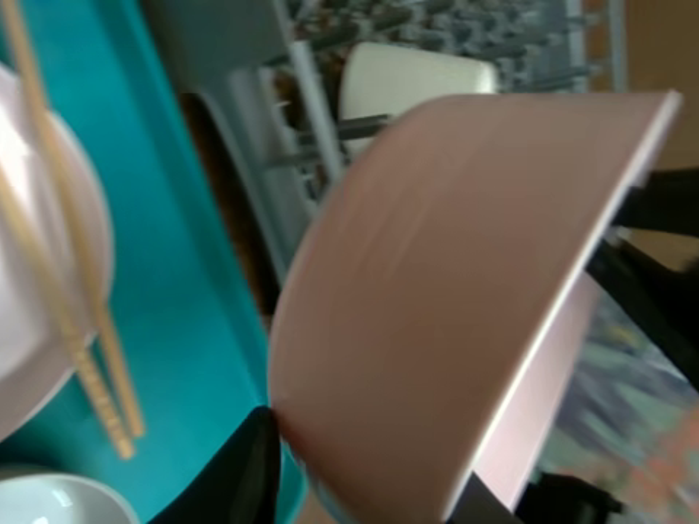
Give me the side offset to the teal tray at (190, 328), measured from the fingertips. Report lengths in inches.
Left 3.7 in.
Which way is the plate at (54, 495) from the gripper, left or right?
Left.
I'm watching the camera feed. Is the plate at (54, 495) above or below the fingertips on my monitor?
Below.
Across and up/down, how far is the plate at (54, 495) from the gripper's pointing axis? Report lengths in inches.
Left 5.6 in; down 5.3 in.
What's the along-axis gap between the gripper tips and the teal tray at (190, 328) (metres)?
Around 0.172 m.
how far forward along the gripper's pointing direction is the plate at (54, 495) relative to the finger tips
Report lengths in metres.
Around 0.087 m.
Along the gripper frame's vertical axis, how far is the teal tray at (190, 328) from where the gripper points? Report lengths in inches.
Down 3.6 in.
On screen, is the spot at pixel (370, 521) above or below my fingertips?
Below.
